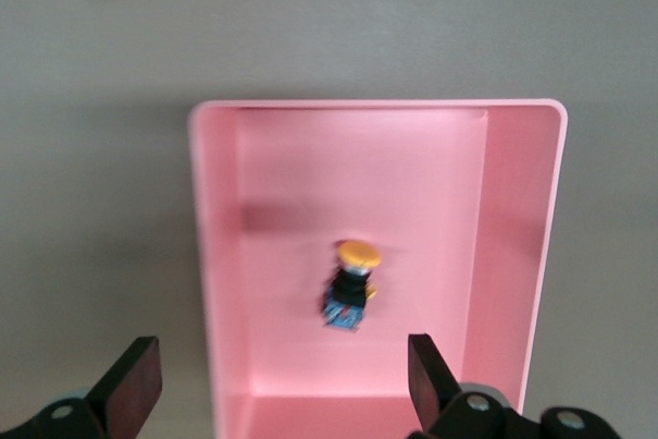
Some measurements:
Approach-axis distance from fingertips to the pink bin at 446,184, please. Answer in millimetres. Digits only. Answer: 224
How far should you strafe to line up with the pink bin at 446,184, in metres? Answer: right 0.135
